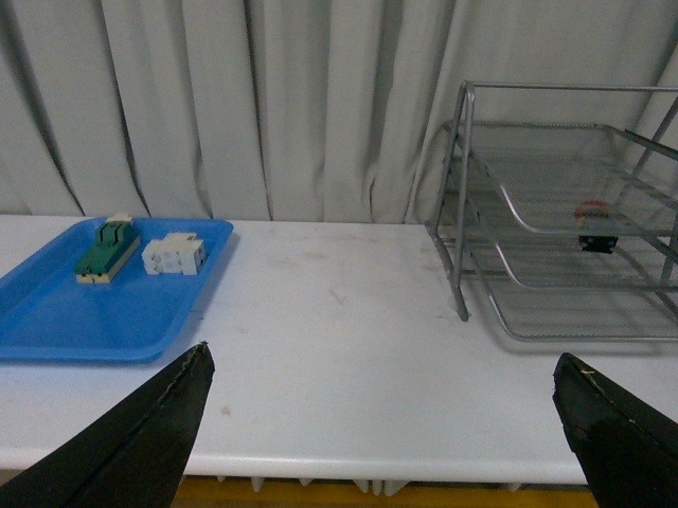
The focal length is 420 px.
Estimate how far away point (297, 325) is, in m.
0.522
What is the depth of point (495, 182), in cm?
45.1
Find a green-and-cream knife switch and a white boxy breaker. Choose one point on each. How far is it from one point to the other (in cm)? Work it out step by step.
Green-and-cream knife switch: at (107, 251), depth ~ 61.0 cm
White boxy breaker: at (172, 255), depth ~ 59.6 cm
Offset across the image ~ 10.0 cm
Depth offset = 61.0 - 59.6 = 1.4 cm
Total distance = sqrt(offset across the image**2 + depth offset**2) = sqrt(10.0**2 + 1.4**2) = 10.1 cm
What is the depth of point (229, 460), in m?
0.360
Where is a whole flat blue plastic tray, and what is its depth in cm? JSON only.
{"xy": [107, 307], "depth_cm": 54.2}
